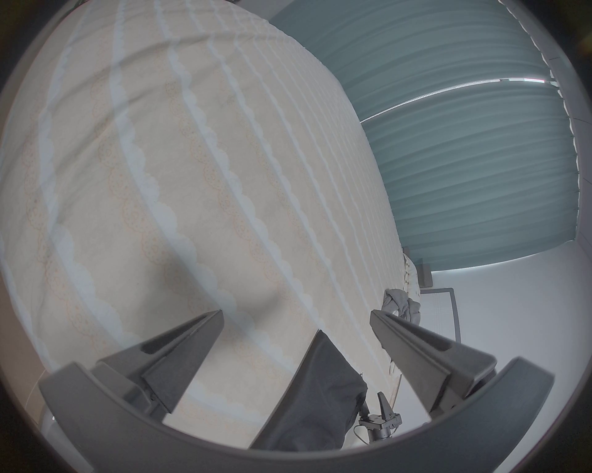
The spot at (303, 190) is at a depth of 24.4 cm.
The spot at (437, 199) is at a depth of 111.7 cm.
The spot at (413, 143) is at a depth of 101.8 cm.
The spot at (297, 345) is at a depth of 18.2 cm.
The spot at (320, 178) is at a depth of 29.2 cm.
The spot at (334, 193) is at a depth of 32.9 cm.
